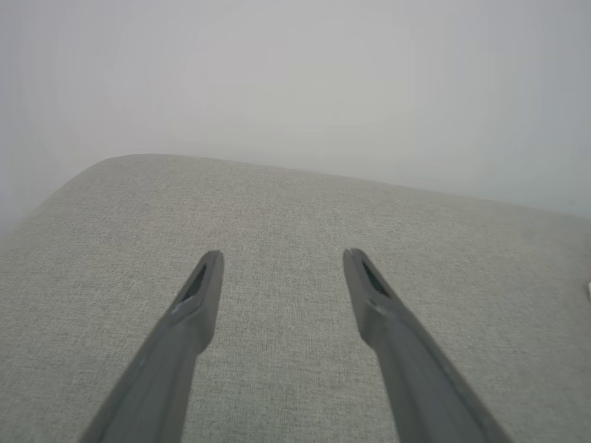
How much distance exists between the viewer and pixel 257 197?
34.7 cm

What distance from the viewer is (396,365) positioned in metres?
0.07

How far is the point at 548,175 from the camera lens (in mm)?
615

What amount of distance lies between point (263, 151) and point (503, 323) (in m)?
0.47

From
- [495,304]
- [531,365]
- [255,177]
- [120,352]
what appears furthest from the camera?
[255,177]

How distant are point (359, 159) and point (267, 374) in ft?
1.58

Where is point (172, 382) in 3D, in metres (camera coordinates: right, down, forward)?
(-0.025, 0.033, 0.062)

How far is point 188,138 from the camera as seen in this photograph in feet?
1.89

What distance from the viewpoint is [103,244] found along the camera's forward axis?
0.27m

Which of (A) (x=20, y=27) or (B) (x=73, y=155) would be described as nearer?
(A) (x=20, y=27)

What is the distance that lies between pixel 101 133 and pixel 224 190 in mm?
392

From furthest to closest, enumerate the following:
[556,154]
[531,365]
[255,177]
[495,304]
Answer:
[556,154] > [255,177] > [495,304] > [531,365]

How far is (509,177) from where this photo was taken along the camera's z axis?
61.8 cm

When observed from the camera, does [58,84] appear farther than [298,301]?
Yes

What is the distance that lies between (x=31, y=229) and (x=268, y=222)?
0.23m

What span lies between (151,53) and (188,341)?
1.839ft

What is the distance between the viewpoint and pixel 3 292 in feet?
0.71

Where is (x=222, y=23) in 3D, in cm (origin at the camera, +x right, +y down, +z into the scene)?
(-11.4, -31.1, 46.1)

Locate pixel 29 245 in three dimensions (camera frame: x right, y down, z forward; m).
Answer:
(-0.238, 0.022, 0.260)

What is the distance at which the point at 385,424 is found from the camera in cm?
18.0

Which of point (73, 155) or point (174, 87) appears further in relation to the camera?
point (73, 155)

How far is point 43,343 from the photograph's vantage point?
18.9 centimetres

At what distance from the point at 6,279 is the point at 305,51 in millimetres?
480
